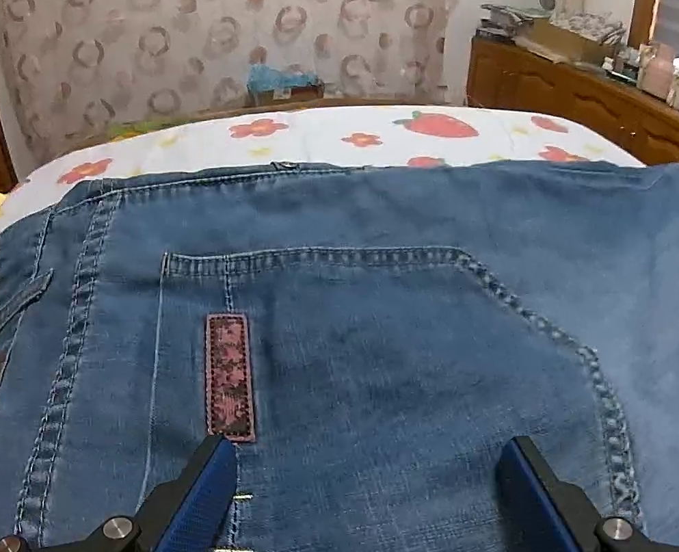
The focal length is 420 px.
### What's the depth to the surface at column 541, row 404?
around 12 cm

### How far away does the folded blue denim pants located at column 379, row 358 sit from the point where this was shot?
around 13 cm

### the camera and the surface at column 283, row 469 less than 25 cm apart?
yes

